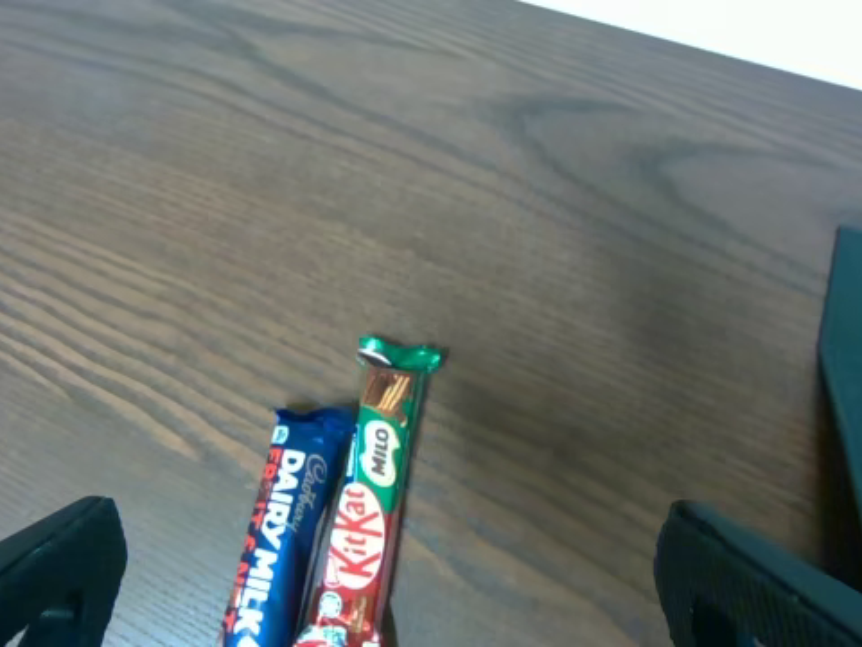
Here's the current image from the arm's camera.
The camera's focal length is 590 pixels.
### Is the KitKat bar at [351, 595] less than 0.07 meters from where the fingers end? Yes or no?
No

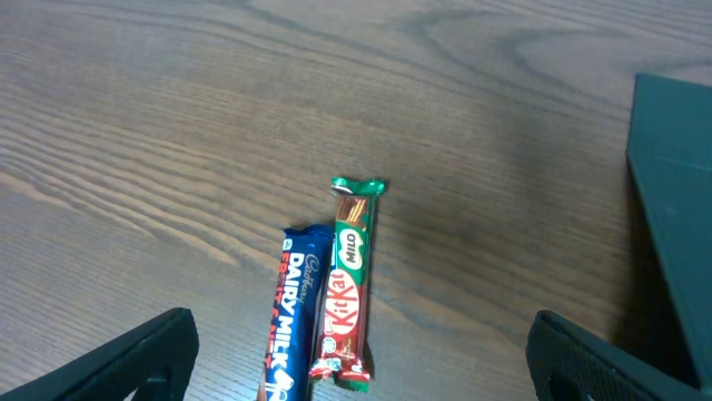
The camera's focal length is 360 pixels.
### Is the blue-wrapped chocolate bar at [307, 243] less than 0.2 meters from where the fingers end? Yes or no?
Yes

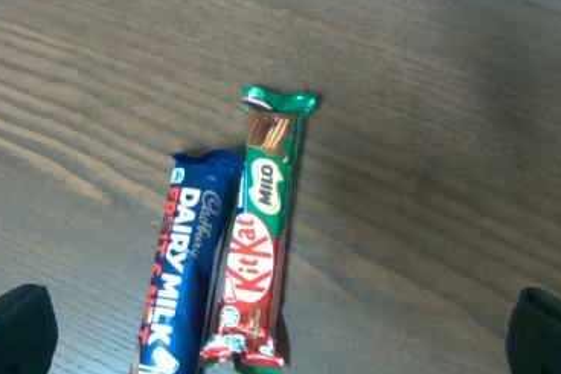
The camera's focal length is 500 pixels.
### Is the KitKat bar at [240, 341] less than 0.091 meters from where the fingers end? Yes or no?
No

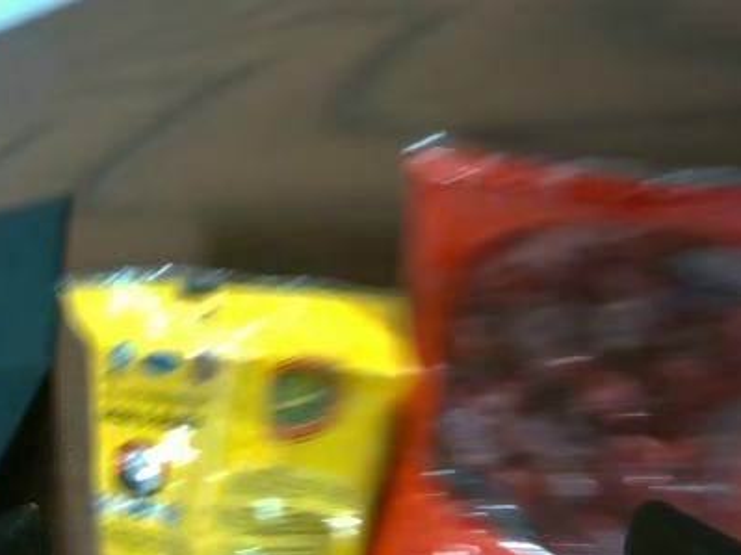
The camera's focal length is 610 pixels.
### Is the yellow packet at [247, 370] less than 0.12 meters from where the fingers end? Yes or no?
Yes

